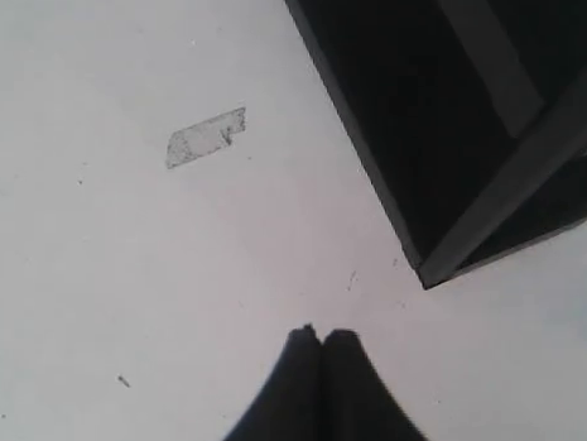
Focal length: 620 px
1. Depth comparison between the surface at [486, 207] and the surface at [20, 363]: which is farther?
the surface at [20, 363]
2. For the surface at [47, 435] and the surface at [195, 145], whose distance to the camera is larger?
the surface at [195, 145]
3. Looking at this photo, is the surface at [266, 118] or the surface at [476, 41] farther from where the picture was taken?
the surface at [266, 118]
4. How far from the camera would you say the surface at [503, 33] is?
17.8 cm
